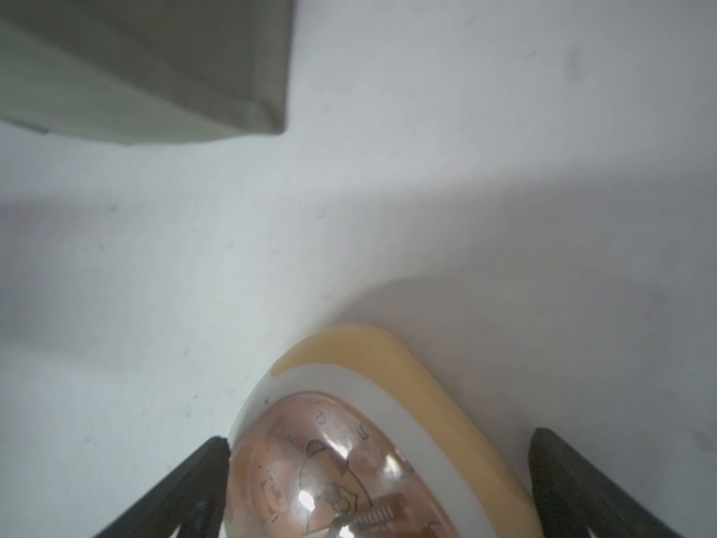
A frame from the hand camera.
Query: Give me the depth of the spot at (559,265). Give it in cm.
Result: approx. 9.4 cm
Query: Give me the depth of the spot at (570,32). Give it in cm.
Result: approx. 9.6 cm
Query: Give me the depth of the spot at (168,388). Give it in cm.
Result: approx. 15.9 cm
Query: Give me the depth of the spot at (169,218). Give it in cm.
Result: approx. 16.3 cm
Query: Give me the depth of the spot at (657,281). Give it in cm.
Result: approx. 8.6 cm
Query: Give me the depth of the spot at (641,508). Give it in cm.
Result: approx. 6.2 cm
